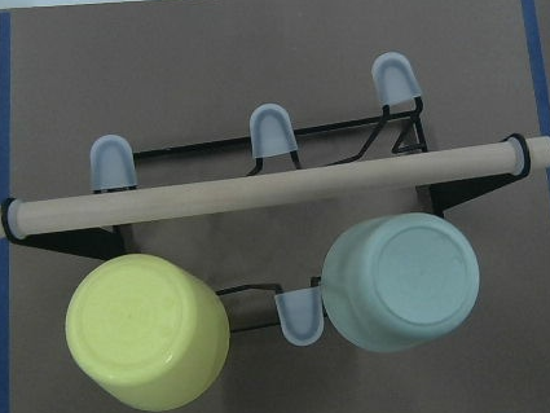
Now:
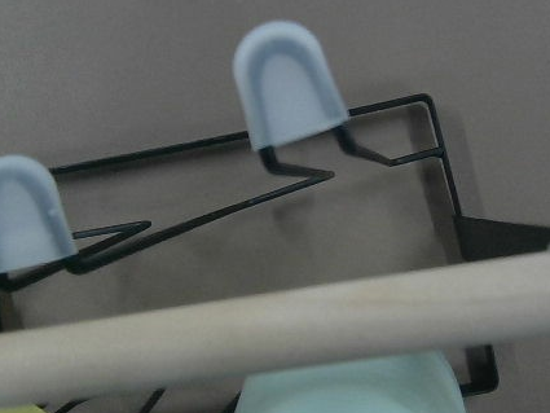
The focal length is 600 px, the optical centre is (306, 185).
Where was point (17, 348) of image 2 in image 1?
[297, 174]
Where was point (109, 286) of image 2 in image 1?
[202, 229]
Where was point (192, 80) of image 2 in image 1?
[262, 97]
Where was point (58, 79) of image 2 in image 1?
[170, 91]
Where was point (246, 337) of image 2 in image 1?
[395, 169]
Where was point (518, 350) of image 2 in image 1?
hidden
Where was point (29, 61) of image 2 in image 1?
[149, 78]
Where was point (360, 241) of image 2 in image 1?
[370, 202]
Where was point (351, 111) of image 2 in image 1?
[367, 120]
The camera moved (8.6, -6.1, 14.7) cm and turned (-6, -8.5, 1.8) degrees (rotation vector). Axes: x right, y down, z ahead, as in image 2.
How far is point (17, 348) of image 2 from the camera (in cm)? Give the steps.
In image 1: (297, 174)
Lens distortion: small
Without the rotation = (297, 174) rotated by (6, 8.5, -1.8) degrees = (385, 109)
Parallax in x = 385 − 17 = 368 px
Pixels from centre = 385 − 306 = 79 px
Depth = (focal length × move right − pixels from centre × move ahead) ÷ parallax = (600 × 8.6 − 79 × 14.7) ÷ 368 = (5160 − 1161.3) ÷ 368 = 3998.7 ÷ 368 = 10.9 cm
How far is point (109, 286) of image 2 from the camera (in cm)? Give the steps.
In image 1: (202, 229)
Lens distortion: small
Without the rotation = (202, 229) rotated by (6, 8.5, -1.8) degrees = (293, 168)
Parallax in x = 293 − 109 = 184 px
Pixels from centre = 293 − 306 = -13 px
Depth = (focal length × move right − pixels from centre × move ahead) ÷ parallax = (600 × 8.6 − (-13) × 14.7) ÷ 184 = (5160 − (-191.1)) ÷ 184 = 5351.1 ÷ 184 = 29.1 cm
